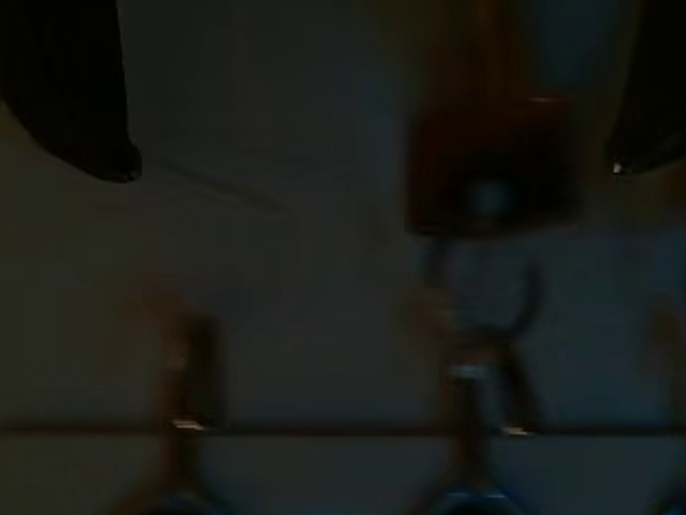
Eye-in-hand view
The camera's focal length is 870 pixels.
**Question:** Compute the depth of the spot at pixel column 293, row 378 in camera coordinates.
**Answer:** 4.7in

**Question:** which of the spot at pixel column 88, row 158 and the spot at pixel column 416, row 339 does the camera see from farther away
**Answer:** The spot at pixel column 416, row 339

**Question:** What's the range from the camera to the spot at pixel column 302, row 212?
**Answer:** 4.7in

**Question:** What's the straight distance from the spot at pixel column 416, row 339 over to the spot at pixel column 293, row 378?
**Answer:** 0.7in

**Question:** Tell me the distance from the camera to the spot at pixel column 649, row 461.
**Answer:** 5.3in

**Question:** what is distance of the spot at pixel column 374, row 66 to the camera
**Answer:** 4.9in

